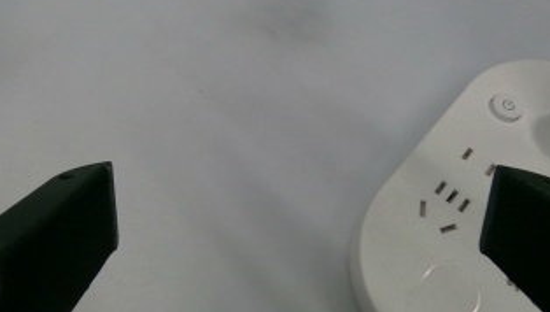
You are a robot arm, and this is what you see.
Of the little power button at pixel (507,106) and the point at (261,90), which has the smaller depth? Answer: little power button at pixel (507,106)
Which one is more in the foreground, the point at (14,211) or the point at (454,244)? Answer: point at (14,211)
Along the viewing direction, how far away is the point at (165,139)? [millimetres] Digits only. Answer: 230
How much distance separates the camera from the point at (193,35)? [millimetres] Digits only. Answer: 261
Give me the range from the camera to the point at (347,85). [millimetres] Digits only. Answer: 244
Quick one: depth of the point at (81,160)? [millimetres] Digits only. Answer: 225
